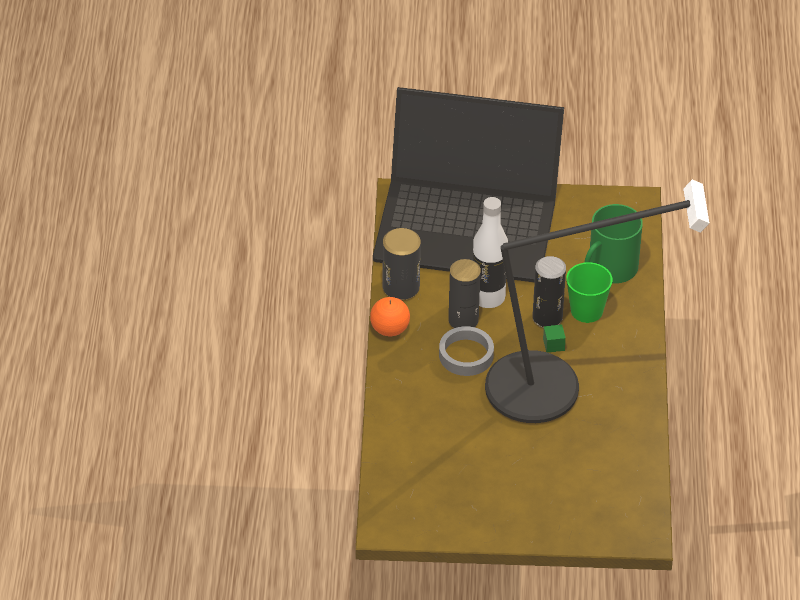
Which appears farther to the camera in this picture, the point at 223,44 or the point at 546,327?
the point at 223,44

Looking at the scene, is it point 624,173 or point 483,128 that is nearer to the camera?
point 483,128

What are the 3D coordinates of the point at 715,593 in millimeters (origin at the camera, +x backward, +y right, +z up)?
(-5703, 592, -551)

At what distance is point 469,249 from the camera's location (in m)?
5.448

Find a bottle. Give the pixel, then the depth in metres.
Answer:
[490,255], 5.269 metres

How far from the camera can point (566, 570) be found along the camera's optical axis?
5.737 metres

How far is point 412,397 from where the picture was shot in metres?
5.219

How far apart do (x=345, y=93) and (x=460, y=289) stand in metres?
1.479

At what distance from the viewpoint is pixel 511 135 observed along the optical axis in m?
5.487

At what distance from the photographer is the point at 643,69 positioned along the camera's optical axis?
22.000ft

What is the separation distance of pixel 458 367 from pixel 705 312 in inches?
43.12

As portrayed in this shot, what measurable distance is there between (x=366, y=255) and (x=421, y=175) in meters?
0.771

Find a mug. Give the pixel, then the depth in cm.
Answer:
[616,243], 533.6 cm

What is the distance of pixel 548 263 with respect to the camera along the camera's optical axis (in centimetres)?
525.6

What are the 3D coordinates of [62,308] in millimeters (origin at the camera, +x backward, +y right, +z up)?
(-6192, -688, -17)

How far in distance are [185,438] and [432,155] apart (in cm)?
83.4

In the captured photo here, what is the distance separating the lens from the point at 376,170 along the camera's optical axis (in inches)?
255.05

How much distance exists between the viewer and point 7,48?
22.096ft
